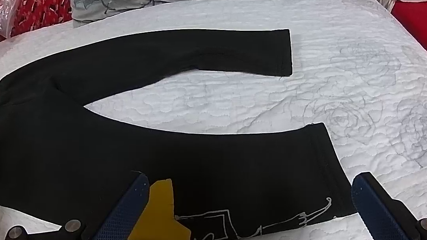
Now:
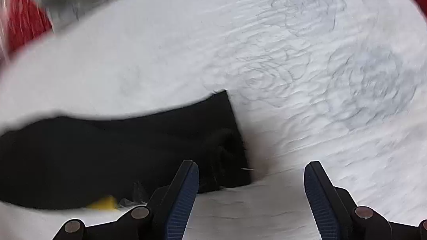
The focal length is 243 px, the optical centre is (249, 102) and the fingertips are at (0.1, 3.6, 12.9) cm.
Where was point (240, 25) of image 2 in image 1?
[315, 64]
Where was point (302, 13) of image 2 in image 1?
[368, 64]
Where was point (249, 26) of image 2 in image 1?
[325, 67]
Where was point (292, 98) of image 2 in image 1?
[375, 138]
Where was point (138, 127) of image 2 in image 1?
[230, 147]
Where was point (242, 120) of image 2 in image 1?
[335, 153]
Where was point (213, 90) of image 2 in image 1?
[306, 122]
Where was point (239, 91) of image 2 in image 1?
[328, 126]
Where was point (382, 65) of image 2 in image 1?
out of view
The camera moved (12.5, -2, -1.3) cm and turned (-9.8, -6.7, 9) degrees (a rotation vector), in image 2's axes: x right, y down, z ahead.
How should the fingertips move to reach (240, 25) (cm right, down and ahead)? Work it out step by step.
Match in image 1: (315, 64)
Lens distortion: small
With the camera's turn undone = (315, 64) rotated by (9.8, 6.7, -9) degrees = (340, 4)
Parallax in x = 340 - 240 = 100 px
Pixels from centre = 340 - 249 = 91 px
Depth = (focal length * move right - pixels from centre * move ahead) / parallax = (243 * 12.5 - 91 * (-1.3)) / 100 = (3037.5 - (-118.3)) / 100 = 3155.8 / 100 = 31.6 cm
Right of the camera ~ -1.2 cm
Down from the camera ~ -10.3 cm
From the fingertips = (right, down, depth) - fingertips = (-1.2, -10.3, 31.6) - (0.1, 3.6, 12.9) = (-1.3, -13.9, 18.7) cm
Between the fingers? no
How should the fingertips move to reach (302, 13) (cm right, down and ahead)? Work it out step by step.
Match in image 1: (368, 64)
Lens distortion: too large to triangulate
Estimated depth ~ 29.8 cm
Right of the camera ~ 6.9 cm
Down from the camera ~ -11.7 cm
From the fingertips = (right, down, depth) - fingertips = (6.9, -11.7, 29.8) - (0.1, 3.6, 12.9) = (6.8, -15.3, 16.9) cm
Between the fingers? no
